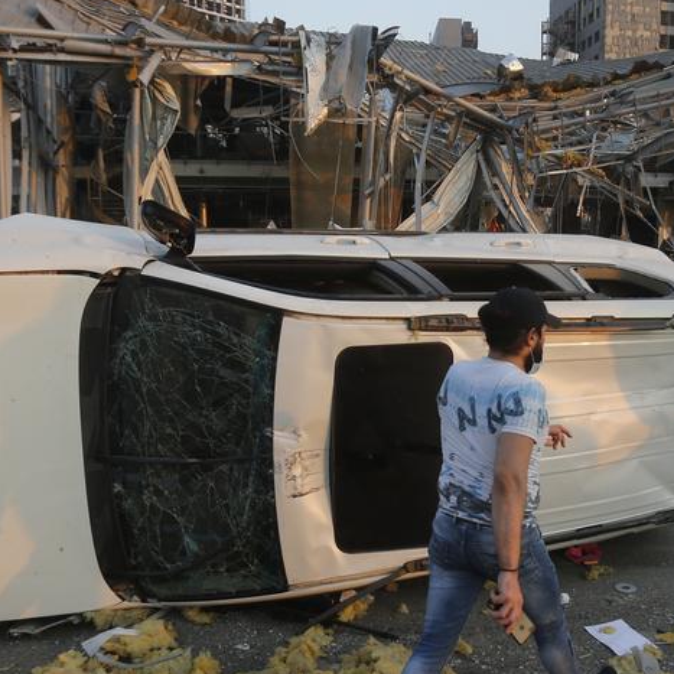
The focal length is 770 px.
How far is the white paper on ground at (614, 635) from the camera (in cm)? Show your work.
Opposite edges: (584, 628), (653, 646)
Real span: about 33.4 cm
Apparent span = sqrt((653 - 584)^2 + (646 - 628)^2) = 71 px
Distance from the camera = focal length * real span / apparent span = 770 * 33.4 / 71 = 362.2 cm
